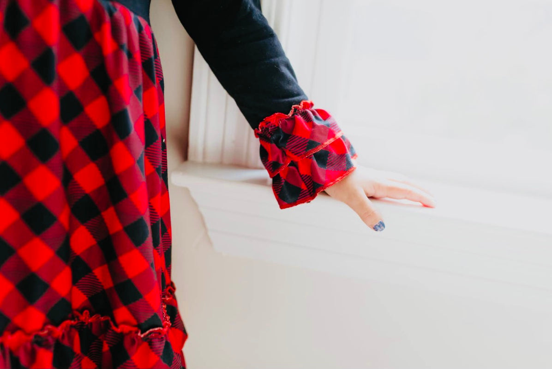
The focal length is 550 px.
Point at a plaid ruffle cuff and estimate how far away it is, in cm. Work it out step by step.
Position in the image: (303, 154)
Endpoints: (298, 105), (309, 201)
Size in pixels = √((309 − 298)² + (201 − 105)²) = 97 px
Actual size ≈ 9.5 cm
Distance from the camera = focal length × actual size ÷ size in pixels = 550 × 9.5 ÷ 97 = 53.9 cm
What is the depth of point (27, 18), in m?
0.442
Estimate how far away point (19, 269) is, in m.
0.463
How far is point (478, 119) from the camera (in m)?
0.689
